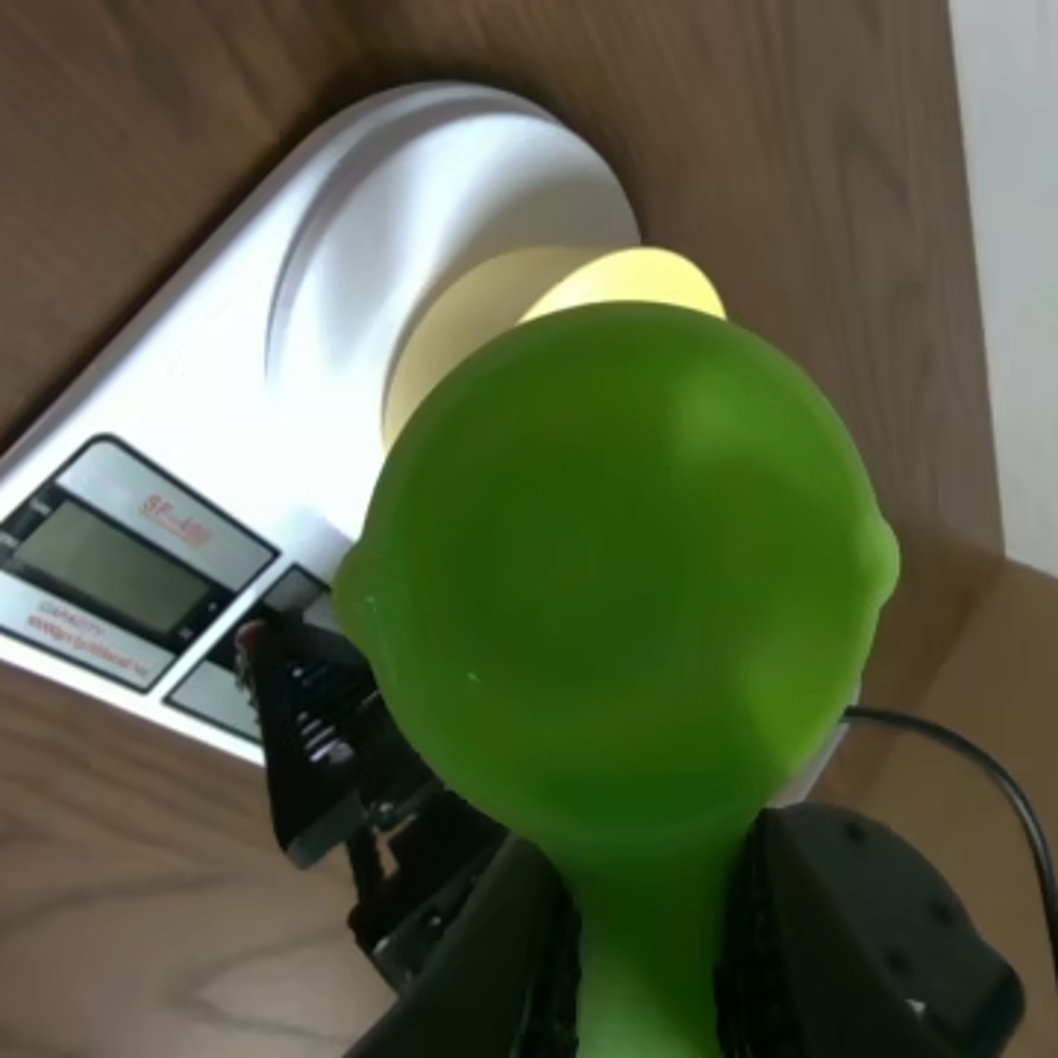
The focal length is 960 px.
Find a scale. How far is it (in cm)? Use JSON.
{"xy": [157, 524], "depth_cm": 25.0}
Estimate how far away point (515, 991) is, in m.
0.069
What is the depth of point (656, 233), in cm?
39.2
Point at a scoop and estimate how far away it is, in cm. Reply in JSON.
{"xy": [618, 574], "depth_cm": 7.8}
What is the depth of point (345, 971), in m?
0.426
